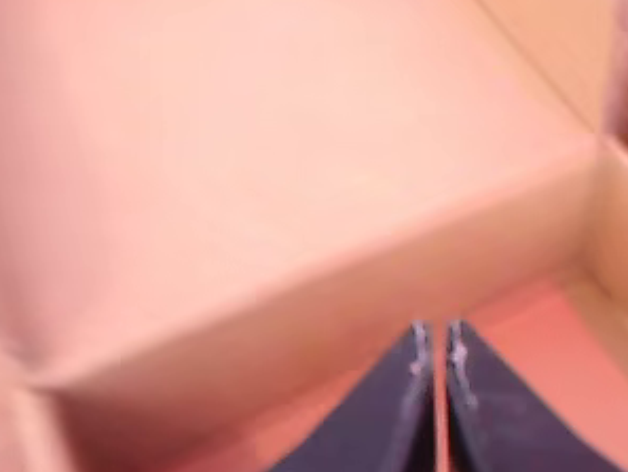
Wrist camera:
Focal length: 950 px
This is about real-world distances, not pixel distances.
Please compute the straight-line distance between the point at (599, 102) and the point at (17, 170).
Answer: 18.8cm.
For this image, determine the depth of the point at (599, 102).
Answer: 29.7cm.
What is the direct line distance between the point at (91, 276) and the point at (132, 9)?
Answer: 11.9cm.
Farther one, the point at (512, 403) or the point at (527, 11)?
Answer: The point at (527, 11).
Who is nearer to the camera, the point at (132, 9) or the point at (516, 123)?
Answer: The point at (516, 123).
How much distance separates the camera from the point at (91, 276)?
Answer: 29.0cm.
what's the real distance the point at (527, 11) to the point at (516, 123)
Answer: 4.2cm.
